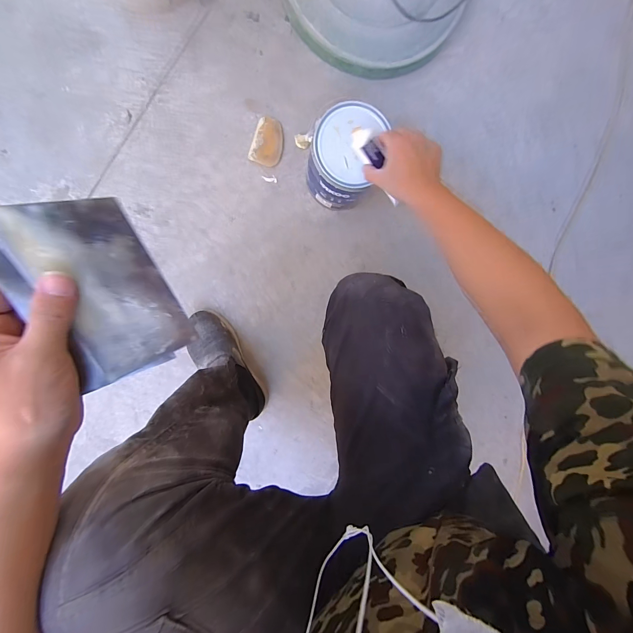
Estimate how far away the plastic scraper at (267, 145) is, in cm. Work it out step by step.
Opposite edges: (275, 118), (260, 166)
True size: about 10.9 cm
Apparent size = sqrt((275 - 260)^2 + (166 - 118)^2) = 50 px
Focal length: about 300 px
Distance from the camera = focal length * true size / apparent size = 300 * 10.9 / 50 = 65.4 cm
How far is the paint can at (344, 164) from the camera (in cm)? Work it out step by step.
Opposite edges: (363, 102), (327, 208)
True size: about 22.3 cm
Apparent size = sqrt((363 - 327)^2 + (208 - 102)^2) = 112 px
Distance from the camera = focal length * true size / apparent size = 300 * 22.3 / 112 = 59.7 cm
